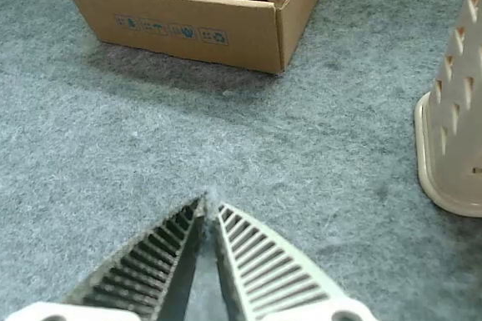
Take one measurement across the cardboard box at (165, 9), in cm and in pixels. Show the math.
Actual span ≈ 16.1 cm
Opposite edges: (78, 9), (313, 9)
Span in the image = 313 - 78 = 235 px
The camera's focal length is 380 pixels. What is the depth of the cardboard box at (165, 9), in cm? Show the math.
Depth = focal length × actual span / span in the image = 380 × 16.1 / 235 = 26.0 cm
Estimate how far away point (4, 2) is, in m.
0.350
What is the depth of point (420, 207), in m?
0.176
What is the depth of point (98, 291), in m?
0.086
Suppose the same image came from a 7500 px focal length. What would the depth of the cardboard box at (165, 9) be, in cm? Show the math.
Depth = focal length × actual span / span in the image = 7500 × 16.1 / 235 = 513.8 cm
